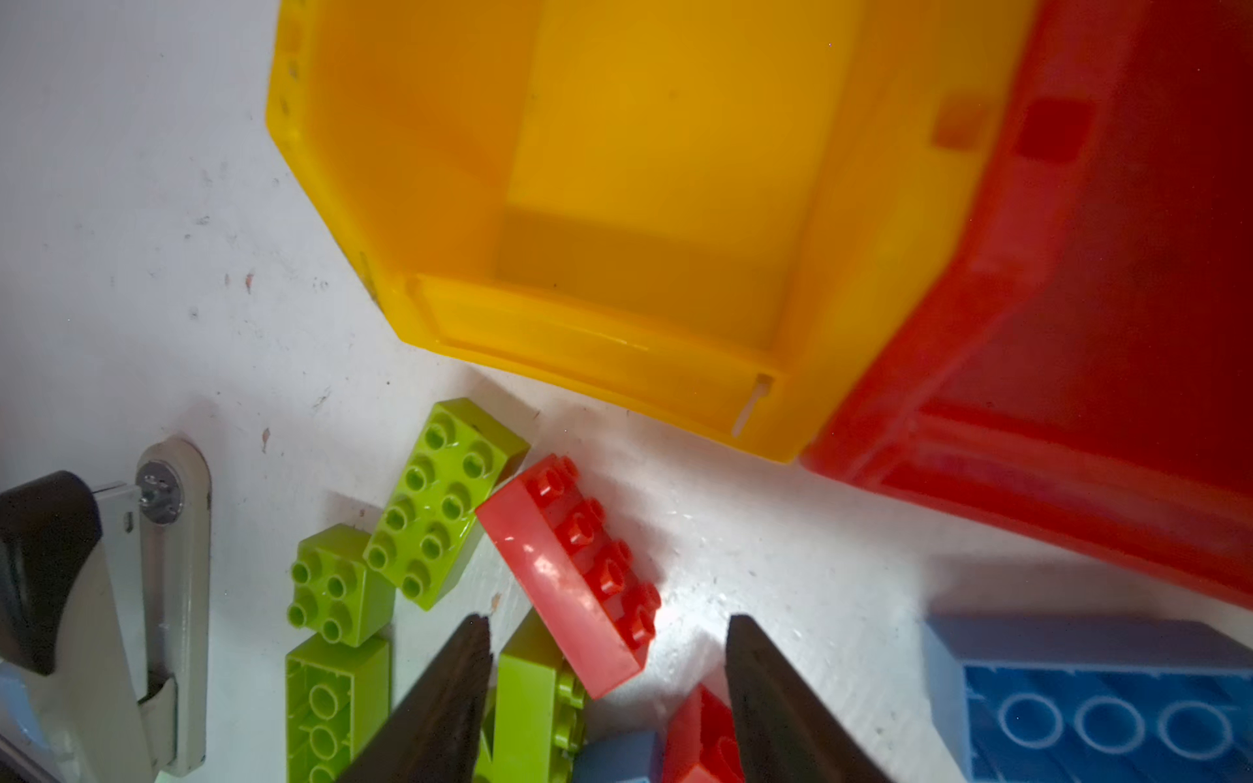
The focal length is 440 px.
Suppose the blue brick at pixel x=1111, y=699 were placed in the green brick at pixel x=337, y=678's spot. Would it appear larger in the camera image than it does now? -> No
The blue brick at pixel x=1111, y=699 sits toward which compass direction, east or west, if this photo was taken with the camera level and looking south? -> West
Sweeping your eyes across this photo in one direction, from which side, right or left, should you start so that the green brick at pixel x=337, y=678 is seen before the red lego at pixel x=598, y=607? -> Left
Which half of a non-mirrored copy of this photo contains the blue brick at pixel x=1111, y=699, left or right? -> Right
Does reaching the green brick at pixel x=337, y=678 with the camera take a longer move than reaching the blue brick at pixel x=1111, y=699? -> Yes
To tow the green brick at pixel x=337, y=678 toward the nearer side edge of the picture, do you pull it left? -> Yes
